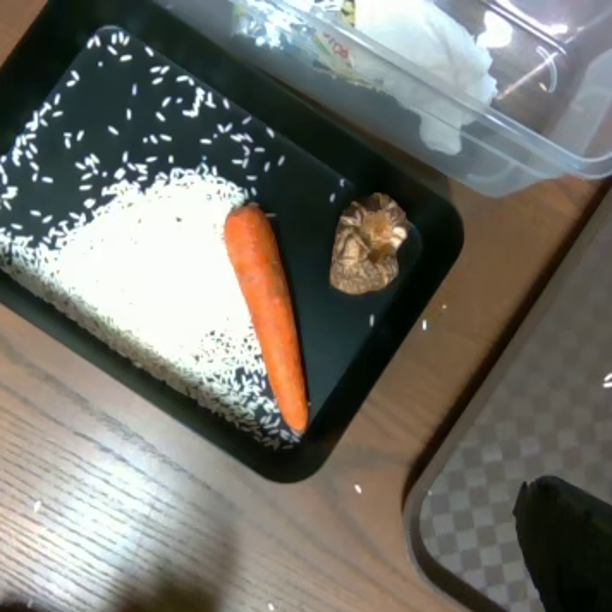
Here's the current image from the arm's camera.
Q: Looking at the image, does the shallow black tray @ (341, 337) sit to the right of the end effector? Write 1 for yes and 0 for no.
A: 1
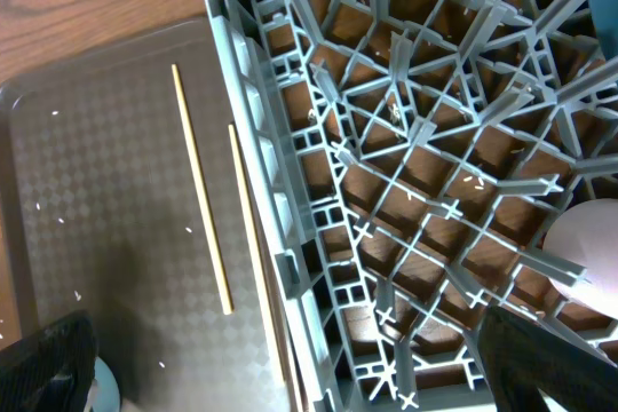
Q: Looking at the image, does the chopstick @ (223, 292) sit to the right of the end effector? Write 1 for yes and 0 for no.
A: 0
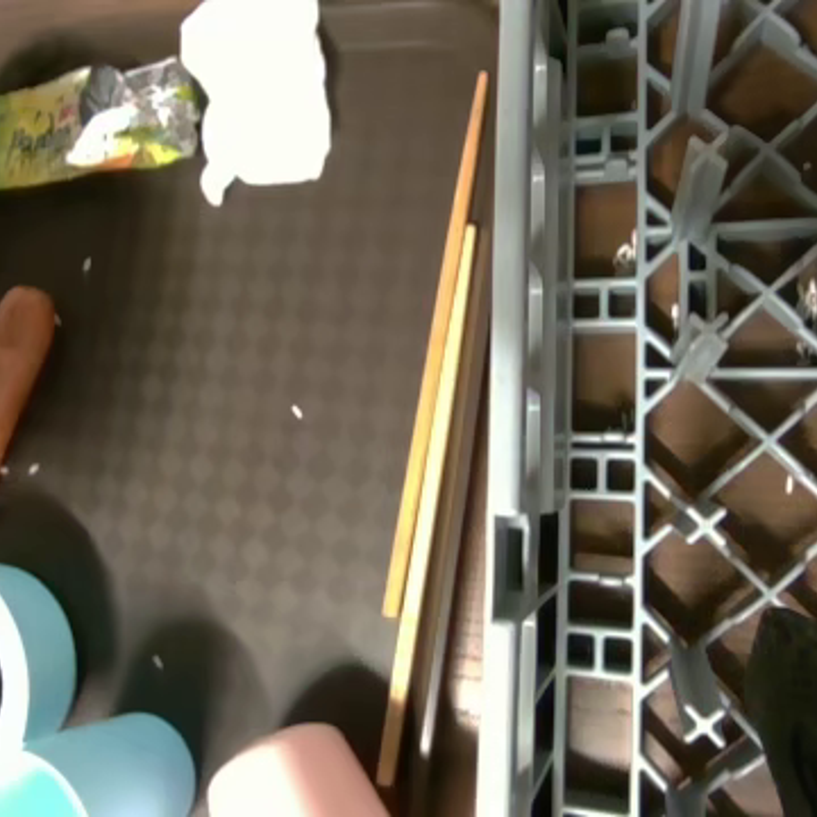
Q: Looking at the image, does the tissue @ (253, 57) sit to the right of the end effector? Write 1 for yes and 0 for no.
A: 0
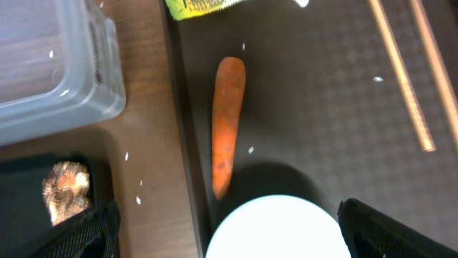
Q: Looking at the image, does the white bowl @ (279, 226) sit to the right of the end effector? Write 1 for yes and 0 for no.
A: 1
